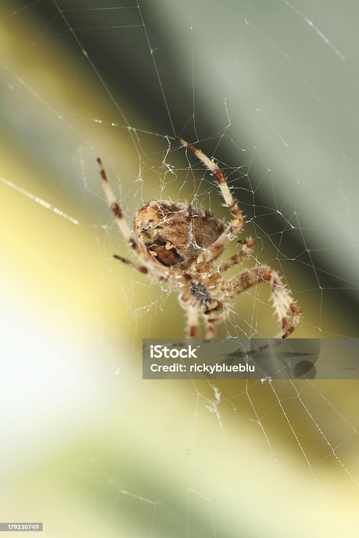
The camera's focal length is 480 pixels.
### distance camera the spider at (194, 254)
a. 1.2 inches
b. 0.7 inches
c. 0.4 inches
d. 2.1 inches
d

